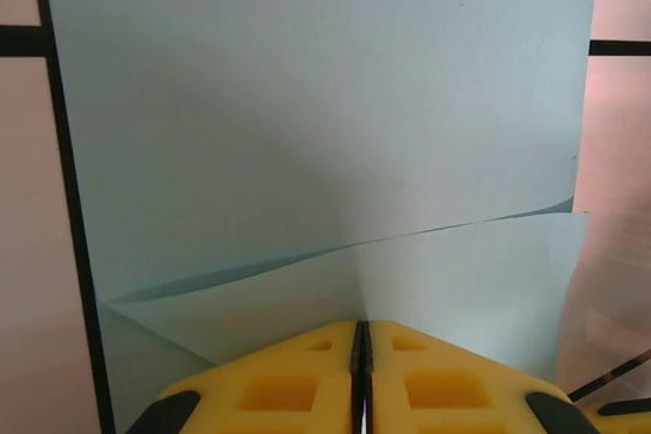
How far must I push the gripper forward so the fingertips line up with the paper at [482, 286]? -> 1.9 cm in the pointing direction.
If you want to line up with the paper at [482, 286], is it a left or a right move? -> I'm going with right.
